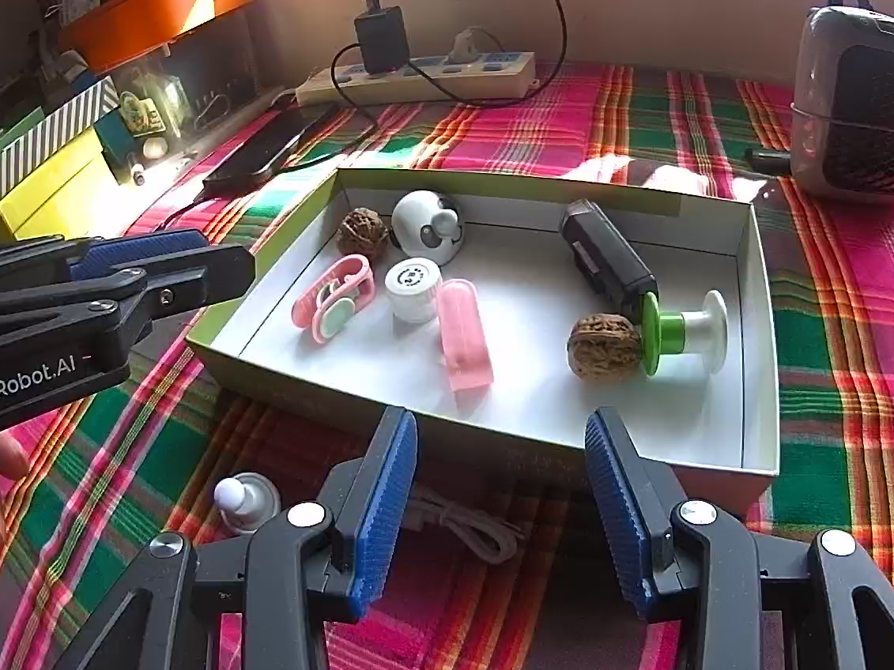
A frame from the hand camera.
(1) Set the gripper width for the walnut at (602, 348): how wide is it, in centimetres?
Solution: 2.9 centimetres, roughly.
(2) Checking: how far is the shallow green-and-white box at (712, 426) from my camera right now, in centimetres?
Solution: Depth: 17.3 centimetres.
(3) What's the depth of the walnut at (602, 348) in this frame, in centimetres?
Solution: Somewhere near 18.2 centimetres.
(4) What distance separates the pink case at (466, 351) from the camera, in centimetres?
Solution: Close to 18.7 centimetres.
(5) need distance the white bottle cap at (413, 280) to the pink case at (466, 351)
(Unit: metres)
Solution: They're about 0.054 metres apart.
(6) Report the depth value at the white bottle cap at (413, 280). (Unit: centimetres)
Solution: Around 22.4 centimetres.
